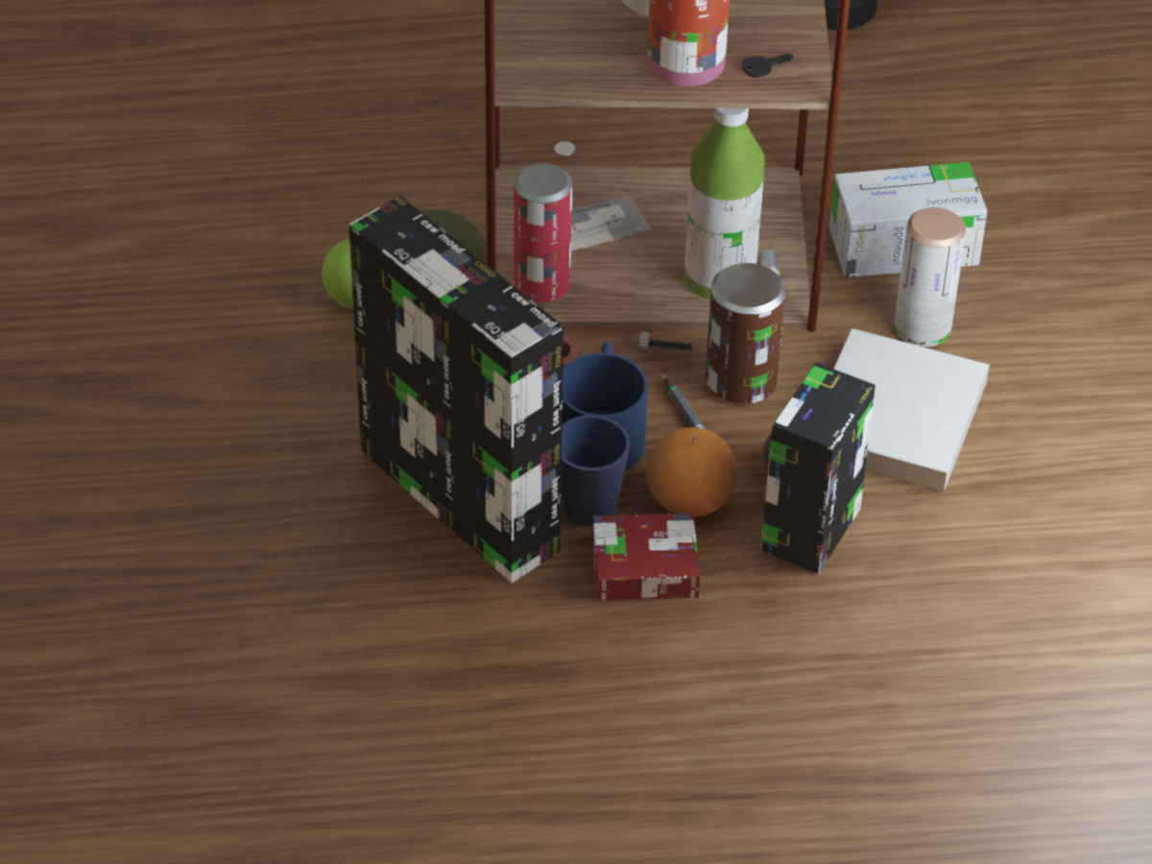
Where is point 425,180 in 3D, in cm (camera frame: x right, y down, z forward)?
(-14.7, -24.7, 288.4)

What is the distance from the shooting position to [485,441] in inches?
95.80

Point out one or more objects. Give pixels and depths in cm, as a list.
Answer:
- bolt [658, 343]: 271.5 cm

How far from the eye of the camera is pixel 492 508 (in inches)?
97.74

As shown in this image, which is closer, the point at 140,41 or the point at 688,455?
the point at 688,455

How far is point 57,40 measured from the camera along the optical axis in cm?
302.4

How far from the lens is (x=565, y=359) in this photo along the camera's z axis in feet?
8.81

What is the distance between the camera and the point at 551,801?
93.17 inches

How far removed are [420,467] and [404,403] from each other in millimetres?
67

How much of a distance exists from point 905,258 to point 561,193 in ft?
1.04

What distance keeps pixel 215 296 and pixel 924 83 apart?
2.510ft

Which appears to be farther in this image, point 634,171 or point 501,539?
point 634,171

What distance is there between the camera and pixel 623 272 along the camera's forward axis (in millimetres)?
2788

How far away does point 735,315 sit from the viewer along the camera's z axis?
2.59 meters

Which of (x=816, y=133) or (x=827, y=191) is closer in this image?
(x=827, y=191)

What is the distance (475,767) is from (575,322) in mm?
520

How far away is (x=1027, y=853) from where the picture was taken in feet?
7.67

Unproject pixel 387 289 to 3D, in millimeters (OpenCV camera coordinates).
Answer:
(-156, -118, 2436)
